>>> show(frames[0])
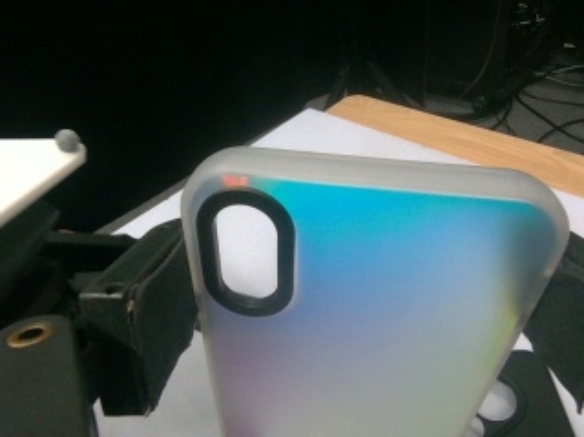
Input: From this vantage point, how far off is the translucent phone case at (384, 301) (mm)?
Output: 75 mm
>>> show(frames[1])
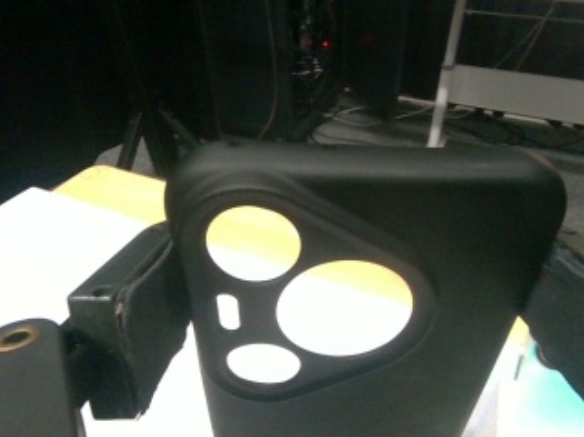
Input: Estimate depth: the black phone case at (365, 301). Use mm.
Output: 375 mm
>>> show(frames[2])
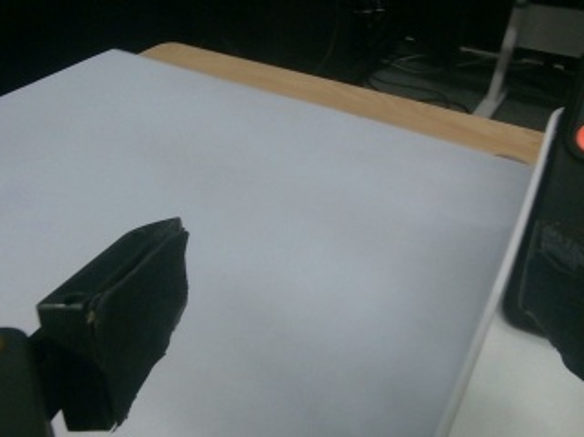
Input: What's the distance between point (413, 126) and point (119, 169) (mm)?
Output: 303 mm
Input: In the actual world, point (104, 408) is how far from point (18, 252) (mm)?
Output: 292 mm
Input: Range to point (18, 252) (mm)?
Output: 304 mm
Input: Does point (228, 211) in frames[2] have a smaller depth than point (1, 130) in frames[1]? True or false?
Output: true
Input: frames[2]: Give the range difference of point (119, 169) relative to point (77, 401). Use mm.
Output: 304 mm
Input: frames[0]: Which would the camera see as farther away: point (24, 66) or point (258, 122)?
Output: point (258, 122)
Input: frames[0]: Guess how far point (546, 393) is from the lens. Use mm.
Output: 238 mm
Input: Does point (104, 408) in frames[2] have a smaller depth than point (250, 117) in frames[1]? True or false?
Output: true
